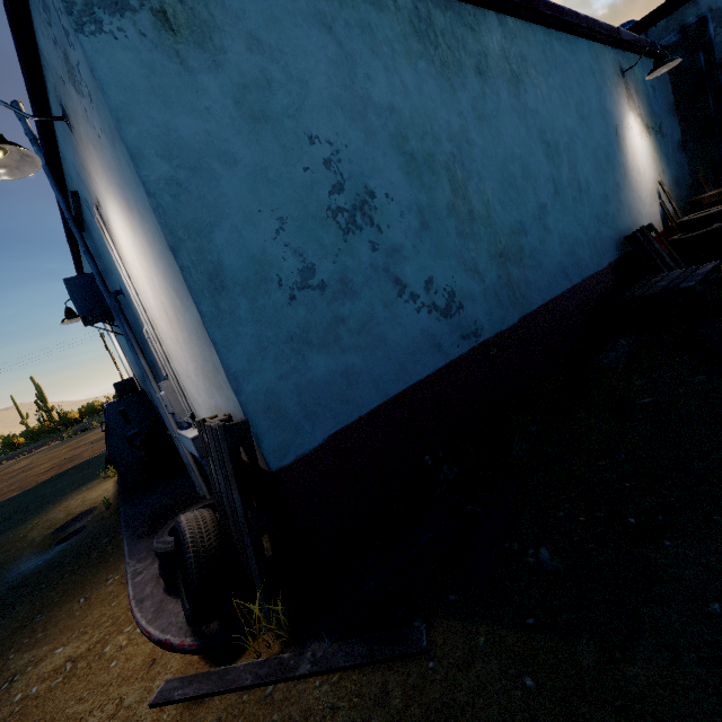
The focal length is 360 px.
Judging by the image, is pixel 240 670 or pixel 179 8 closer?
pixel 240 670

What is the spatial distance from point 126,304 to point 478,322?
3.81 metres

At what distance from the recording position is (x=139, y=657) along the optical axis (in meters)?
2.36

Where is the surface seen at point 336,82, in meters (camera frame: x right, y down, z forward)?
(-0.18, -2.03, 2.64)

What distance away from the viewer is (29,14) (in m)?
2.29

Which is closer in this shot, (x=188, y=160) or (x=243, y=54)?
(x=188, y=160)

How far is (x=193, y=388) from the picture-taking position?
296 cm

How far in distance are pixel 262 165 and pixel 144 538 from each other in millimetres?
4023

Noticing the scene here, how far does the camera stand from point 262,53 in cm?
232

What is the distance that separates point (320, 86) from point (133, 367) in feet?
19.8

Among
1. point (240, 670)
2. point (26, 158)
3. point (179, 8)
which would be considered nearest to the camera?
point (240, 670)

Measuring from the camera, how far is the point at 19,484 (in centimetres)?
1393

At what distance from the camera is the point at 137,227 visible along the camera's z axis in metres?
2.31

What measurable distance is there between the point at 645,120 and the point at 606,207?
3.06 meters

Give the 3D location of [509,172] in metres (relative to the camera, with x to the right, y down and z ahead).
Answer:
(1.59, -2.02, 3.86)

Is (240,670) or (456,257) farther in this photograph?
(456,257)

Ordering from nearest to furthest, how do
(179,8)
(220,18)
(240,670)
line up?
(240,670) → (179,8) → (220,18)

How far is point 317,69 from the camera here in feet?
8.38

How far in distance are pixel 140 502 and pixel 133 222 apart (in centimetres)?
452

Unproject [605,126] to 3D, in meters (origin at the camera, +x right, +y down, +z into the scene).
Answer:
(3.72, -3.56, 5.50)

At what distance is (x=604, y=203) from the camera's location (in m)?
5.23

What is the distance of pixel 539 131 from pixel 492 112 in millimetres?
949

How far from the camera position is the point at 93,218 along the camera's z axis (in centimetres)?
356
